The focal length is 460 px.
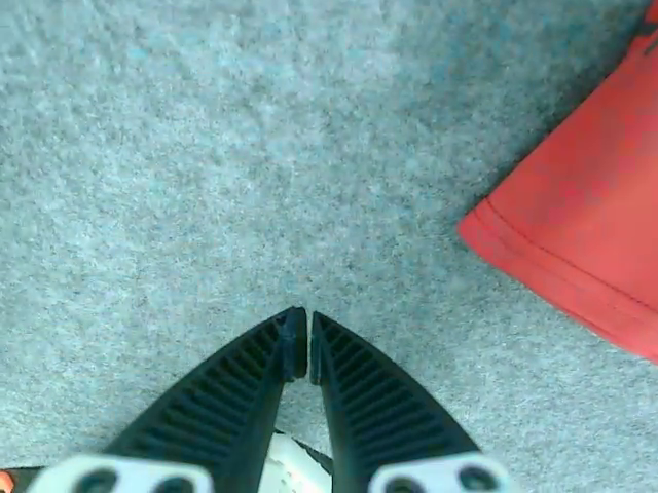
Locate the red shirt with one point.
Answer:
(586, 226)

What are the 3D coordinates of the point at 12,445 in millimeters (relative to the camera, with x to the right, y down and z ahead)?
(-204, 125, 288)

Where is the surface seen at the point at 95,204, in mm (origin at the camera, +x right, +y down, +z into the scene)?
(-102, -18, 195)

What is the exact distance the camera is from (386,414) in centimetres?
9.2

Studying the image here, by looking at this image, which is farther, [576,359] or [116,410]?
[116,410]

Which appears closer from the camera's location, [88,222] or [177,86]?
[177,86]

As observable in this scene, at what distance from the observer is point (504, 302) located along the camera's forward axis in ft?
0.68

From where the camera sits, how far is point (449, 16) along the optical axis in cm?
15.1

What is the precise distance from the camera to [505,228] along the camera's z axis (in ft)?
0.55

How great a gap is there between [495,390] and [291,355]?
0.507 feet

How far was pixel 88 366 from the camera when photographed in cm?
24.8

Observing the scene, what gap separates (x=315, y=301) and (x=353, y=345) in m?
0.10

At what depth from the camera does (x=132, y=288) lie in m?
0.22

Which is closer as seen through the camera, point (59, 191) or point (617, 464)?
point (59, 191)

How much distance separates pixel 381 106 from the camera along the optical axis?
0.17 m

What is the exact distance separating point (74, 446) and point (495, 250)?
0.908ft

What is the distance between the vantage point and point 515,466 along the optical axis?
0.27 metres
